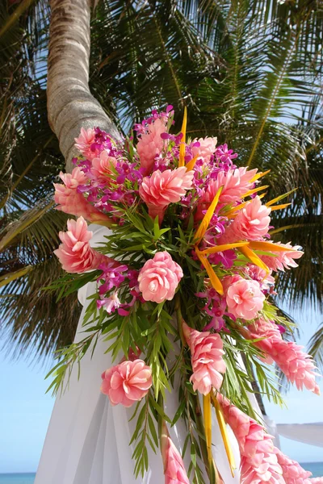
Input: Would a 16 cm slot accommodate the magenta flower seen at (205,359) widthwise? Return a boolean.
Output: true
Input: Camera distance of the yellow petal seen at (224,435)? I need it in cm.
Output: Somewhere near 162.4 cm.
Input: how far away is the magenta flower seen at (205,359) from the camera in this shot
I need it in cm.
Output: 155.0 cm.
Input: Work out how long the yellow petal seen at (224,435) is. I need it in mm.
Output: I'd guess 196 mm.
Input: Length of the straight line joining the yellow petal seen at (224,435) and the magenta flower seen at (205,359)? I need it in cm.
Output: Estimated: 20.8 cm.
